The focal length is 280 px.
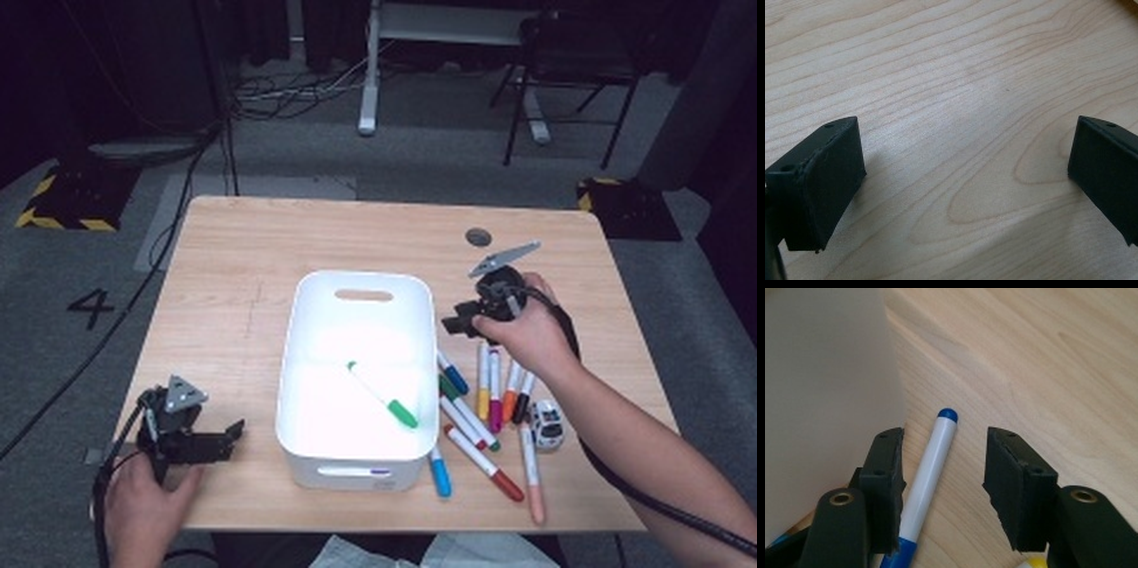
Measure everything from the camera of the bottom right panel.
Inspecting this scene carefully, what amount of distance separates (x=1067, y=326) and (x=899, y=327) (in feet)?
0.445

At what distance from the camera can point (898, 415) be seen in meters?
0.173

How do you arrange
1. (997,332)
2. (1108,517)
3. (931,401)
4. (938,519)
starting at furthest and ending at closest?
1. (997,332)
2. (931,401)
3. (938,519)
4. (1108,517)

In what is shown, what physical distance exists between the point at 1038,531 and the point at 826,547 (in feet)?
0.180

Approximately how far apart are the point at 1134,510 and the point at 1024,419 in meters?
0.085

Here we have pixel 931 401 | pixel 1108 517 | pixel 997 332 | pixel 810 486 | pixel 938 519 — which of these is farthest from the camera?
pixel 997 332

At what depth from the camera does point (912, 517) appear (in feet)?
0.540

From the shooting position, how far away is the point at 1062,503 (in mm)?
70

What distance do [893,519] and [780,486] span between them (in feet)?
0.283

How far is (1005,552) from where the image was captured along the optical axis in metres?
0.172

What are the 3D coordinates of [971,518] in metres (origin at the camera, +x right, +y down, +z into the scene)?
(0.012, 0.057, 0.178)

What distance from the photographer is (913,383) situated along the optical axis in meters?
0.214

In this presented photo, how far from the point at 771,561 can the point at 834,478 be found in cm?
10.8

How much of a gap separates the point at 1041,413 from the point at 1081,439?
0.101 ft

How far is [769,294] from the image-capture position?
0.216 feet

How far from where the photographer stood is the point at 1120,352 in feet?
0.741

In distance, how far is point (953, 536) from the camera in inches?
6.85

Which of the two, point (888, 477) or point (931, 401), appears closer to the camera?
point (888, 477)

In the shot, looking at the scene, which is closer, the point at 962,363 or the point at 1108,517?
the point at 1108,517

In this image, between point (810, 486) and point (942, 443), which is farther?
point (942, 443)

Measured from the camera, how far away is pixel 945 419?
187 mm

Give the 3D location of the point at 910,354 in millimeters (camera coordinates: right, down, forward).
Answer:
(-33, -59, 223)

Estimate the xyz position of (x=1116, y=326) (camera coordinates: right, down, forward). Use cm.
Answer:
(12.9, -8.0, 23.5)
